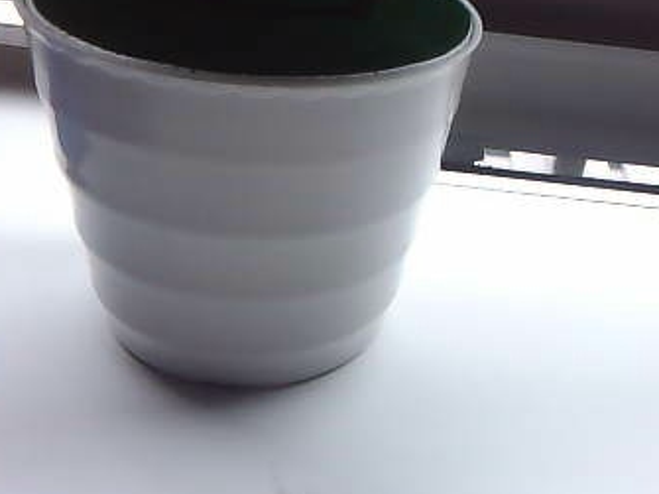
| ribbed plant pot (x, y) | x=248, y=193 |
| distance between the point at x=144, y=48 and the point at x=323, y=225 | 91mm |
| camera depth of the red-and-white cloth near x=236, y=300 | Not in view |
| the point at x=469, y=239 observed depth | 452mm |
